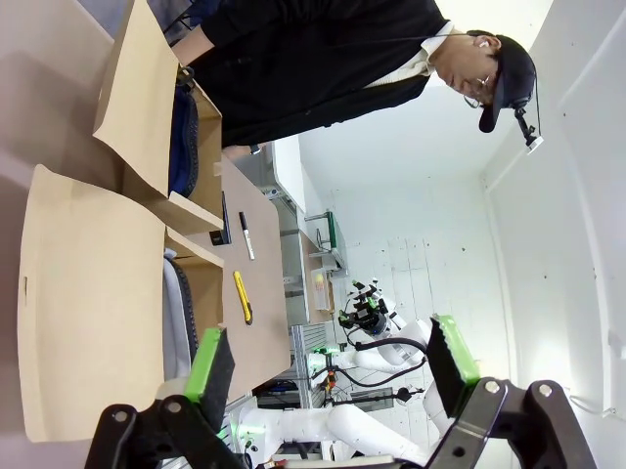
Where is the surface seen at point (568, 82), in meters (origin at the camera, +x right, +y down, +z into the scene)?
(1.639, -1.007, 1.685)

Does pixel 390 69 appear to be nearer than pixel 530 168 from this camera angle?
Yes

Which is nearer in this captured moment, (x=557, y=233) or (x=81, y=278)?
(x=81, y=278)

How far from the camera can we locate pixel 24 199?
0.293 m

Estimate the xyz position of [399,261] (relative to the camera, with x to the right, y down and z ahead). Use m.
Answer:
(0.821, 0.206, 3.285)

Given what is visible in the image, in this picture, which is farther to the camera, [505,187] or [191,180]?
[505,187]

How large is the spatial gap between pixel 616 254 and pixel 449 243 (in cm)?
186.8

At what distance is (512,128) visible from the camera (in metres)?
2.648

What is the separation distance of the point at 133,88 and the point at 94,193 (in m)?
0.134

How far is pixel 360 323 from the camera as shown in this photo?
1055mm

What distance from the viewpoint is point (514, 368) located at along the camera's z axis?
8.888 feet

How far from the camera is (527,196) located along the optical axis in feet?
8.246

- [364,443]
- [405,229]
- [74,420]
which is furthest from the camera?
[405,229]

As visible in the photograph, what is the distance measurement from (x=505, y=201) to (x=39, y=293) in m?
3.392

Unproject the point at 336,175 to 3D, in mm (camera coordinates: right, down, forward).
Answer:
(234, -623, 3394)

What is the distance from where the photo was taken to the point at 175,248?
504 millimetres

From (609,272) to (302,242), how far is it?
184.3cm

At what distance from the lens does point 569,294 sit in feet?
6.337

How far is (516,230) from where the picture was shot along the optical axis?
108.06 inches

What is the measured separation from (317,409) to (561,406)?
1059mm

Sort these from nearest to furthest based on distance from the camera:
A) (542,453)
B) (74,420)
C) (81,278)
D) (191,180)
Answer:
(542,453), (74,420), (81,278), (191,180)

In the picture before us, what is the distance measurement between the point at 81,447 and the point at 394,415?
10.183 feet

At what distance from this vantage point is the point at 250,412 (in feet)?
3.357
